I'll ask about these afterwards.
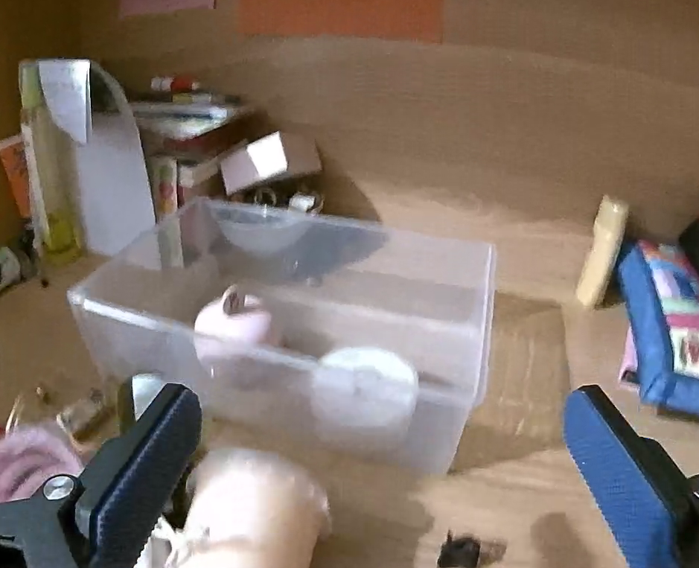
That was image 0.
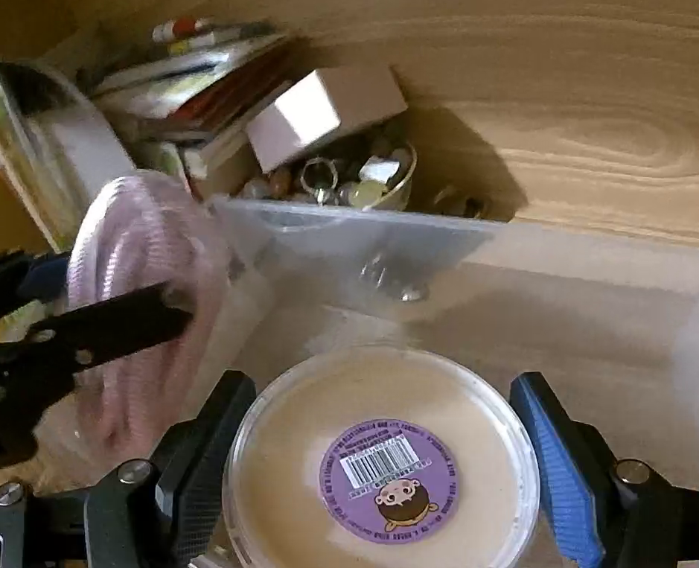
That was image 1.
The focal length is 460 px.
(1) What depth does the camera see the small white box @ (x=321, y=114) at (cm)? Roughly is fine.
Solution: 23 centimetres
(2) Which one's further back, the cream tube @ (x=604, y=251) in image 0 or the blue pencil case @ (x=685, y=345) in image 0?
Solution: the cream tube
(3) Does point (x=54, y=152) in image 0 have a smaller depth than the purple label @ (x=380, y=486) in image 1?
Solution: no
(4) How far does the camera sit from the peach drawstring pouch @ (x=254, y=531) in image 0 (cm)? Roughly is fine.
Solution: 16 centimetres
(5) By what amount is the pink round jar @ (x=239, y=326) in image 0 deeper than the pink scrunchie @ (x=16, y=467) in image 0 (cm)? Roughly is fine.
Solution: 10 centimetres
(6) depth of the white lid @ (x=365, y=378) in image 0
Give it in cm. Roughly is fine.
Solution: 22 centimetres
